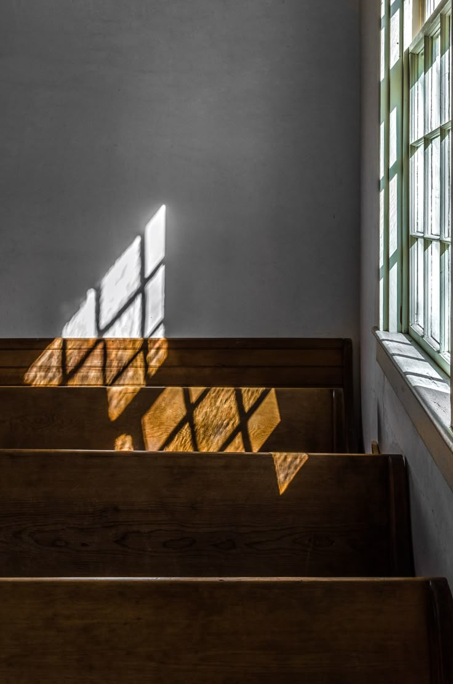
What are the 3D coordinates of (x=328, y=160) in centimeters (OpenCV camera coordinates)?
(57, -101, 376)

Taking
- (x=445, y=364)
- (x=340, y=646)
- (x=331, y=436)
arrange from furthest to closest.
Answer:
(x=331, y=436)
(x=445, y=364)
(x=340, y=646)

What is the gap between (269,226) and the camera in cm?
381

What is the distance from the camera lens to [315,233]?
380 cm

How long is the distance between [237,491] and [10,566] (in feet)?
2.09

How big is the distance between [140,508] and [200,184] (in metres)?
2.42

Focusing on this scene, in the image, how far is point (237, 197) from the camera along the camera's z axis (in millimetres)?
3814

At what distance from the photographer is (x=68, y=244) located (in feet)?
12.9

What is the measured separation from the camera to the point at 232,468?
5.91ft

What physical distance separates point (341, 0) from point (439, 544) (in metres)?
3.23

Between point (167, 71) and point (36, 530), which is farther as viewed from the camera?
point (167, 71)

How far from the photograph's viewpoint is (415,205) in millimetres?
2336

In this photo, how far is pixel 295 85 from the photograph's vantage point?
3.74 m

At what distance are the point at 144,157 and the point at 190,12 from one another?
0.83 metres

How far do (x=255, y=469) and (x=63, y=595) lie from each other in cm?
75

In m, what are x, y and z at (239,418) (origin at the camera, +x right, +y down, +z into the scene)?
(0.05, 0.30, 2.67)

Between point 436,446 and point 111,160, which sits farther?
point 111,160

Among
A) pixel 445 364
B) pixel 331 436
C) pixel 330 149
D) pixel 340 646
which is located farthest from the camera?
pixel 330 149

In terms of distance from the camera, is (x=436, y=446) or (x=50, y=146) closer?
(x=436, y=446)

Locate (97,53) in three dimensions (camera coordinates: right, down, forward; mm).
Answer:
(-728, -1630, 3818)

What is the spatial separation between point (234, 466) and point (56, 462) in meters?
0.49

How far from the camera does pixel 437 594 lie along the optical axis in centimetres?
113

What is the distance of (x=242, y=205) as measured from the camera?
3816 mm
